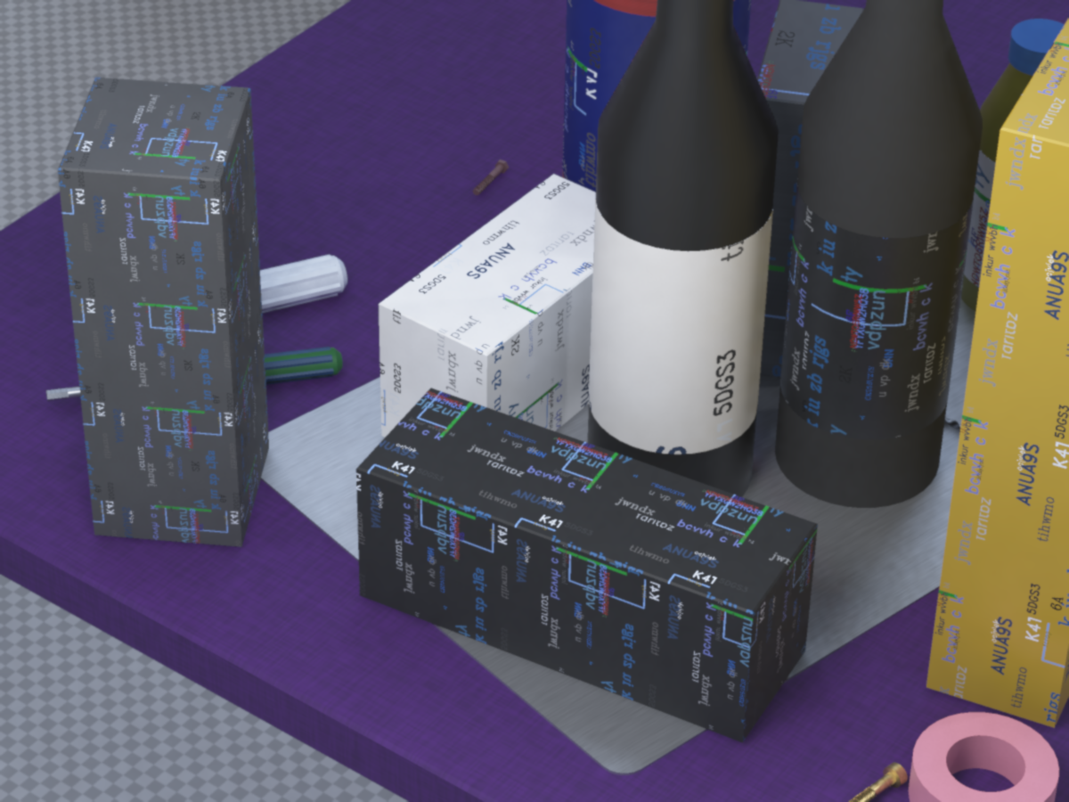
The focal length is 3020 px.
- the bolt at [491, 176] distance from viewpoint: 5 ft
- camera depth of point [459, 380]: 4 ft
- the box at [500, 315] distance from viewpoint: 4 ft
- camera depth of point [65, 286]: 5 ft
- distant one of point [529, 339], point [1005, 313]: point [529, 339]
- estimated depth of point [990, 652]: 4 ft
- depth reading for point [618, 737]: 4 ft
